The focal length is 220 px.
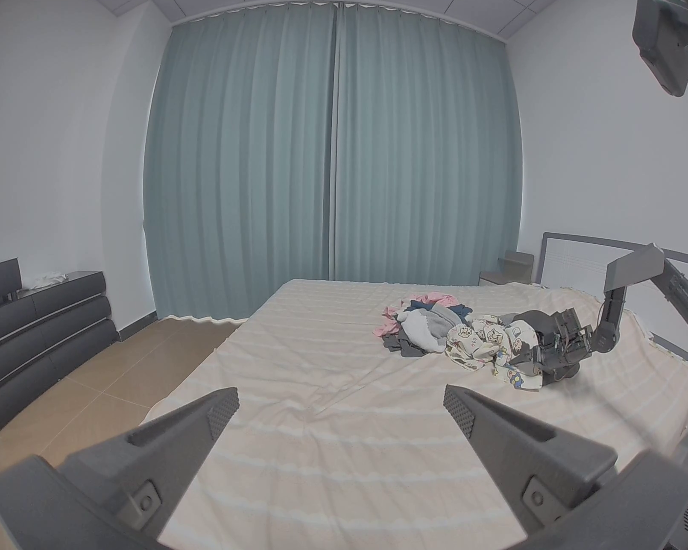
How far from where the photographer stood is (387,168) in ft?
5.097

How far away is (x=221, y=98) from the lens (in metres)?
1.327

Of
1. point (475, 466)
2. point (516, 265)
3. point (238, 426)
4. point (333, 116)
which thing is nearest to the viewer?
point (475, 466)

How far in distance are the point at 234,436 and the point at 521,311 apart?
129.4 centimetres

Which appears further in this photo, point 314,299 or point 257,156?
point 257,156

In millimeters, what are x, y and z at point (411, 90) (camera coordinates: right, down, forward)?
(545, -1475, 1417)

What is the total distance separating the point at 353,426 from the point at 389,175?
1.613 m

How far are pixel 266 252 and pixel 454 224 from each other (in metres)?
1.508

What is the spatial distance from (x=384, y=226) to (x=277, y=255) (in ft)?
2.752

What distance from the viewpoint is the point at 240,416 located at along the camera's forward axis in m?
0.368

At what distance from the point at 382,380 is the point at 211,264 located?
166.7 centimetres

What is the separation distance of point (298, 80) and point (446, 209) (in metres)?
1.531

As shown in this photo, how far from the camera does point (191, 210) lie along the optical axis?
4.966ft

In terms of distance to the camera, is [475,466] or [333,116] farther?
[333,116]

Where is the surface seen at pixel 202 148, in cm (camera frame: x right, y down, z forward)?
(-110.3, -99.8, 141.2)

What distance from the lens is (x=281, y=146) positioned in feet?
4.813

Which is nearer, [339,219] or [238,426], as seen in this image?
[238,426]

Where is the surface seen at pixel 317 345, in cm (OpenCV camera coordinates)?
(-8.2, 22.4, 67.8)

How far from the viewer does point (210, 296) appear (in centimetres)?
170.3

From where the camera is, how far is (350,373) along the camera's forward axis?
540 mm

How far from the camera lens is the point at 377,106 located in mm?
1436

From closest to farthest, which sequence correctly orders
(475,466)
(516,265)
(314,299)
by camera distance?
1. (475,466)
2. (314,299)
3. (516,265)

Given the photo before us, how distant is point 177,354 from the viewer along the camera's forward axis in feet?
3.999
